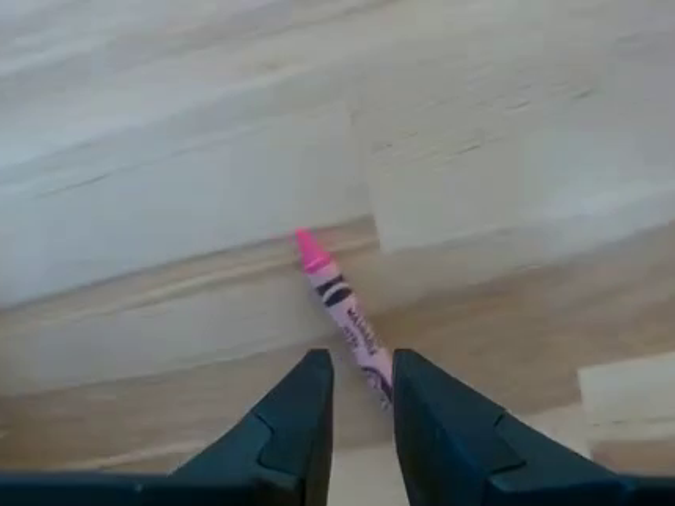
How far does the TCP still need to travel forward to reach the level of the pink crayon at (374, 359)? Roughly 1.3 in ahead of the tips.
